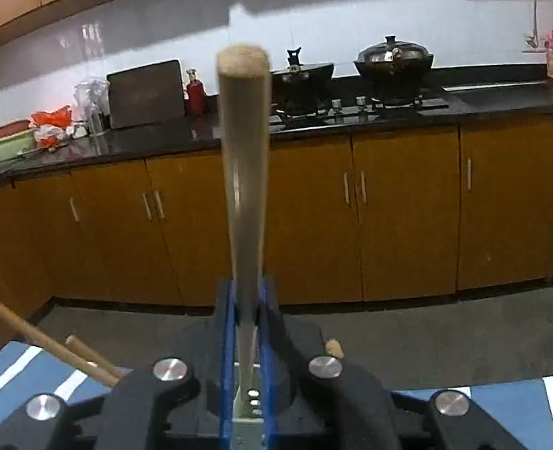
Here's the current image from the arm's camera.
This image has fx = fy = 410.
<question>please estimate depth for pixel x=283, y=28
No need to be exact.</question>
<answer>The depth is 1.74 m.</answer>
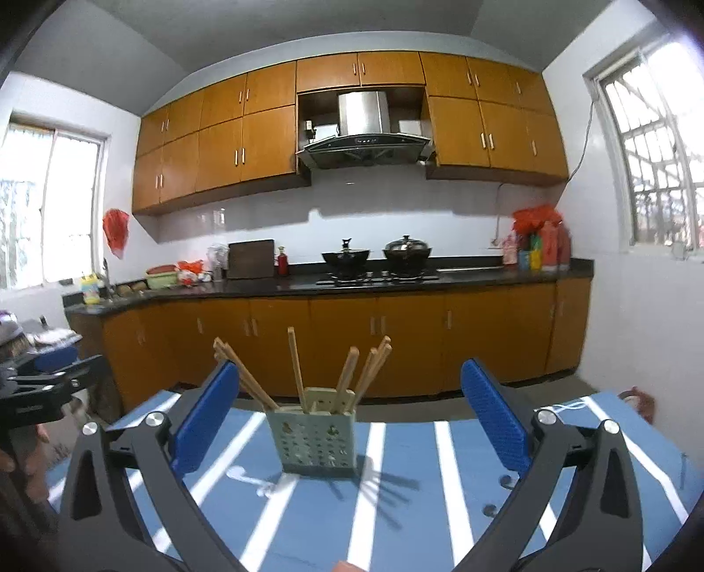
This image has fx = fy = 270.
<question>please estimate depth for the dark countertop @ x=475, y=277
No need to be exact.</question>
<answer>The depth is 1.52 m.</answer>
